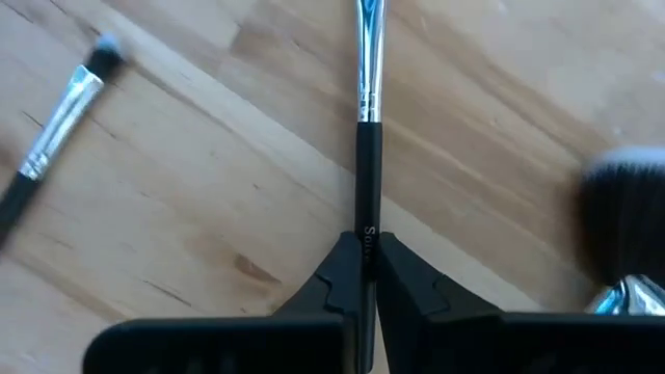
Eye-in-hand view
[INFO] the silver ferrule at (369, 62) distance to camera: 95 millimeters
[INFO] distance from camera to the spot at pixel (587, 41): 94 millimeters
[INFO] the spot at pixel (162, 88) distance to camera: 102 millimeters
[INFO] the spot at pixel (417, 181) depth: 102 millimeters
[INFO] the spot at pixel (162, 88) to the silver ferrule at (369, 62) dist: 62 millimeters
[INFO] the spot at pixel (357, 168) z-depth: 99 millimeters
